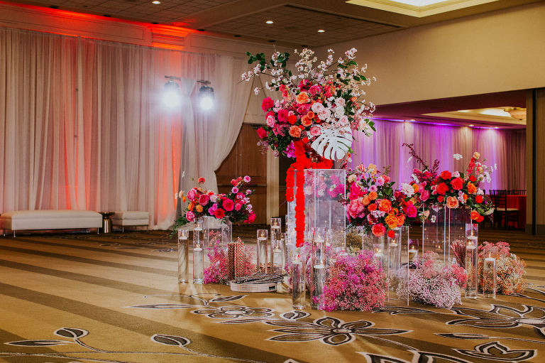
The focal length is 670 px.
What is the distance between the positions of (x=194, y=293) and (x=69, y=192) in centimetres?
809

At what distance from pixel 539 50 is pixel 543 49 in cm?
7

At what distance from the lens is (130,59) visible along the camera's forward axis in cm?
1367

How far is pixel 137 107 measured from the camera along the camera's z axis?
45.4 feet

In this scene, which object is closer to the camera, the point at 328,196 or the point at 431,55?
the point at 328,196

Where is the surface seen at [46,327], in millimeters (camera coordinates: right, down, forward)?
(-1385, 892, 4105)

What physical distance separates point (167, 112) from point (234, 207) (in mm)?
8503

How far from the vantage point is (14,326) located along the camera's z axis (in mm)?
4117

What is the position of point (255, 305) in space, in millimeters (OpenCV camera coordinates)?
(-123, 913, 4926)

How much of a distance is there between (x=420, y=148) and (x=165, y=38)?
994 cm

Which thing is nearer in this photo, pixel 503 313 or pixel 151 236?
pixel 503 313

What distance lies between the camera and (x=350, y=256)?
489 cm

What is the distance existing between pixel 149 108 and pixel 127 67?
96 cm

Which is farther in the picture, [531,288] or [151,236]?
[151,236]

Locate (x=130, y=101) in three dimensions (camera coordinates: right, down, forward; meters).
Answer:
(-2.90, -1.63, 13.74)

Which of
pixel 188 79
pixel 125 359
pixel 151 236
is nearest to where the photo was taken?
pixel 125 359

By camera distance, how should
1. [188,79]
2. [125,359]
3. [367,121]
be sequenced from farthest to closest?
1. [188,79]
2. [367,121]
3. [125,359]

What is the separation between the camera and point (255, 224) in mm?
15703

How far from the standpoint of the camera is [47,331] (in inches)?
157

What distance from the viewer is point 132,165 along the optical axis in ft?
45.2

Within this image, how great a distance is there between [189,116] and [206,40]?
176 centimetres

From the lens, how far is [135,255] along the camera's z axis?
855 cm

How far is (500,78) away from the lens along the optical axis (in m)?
12.7
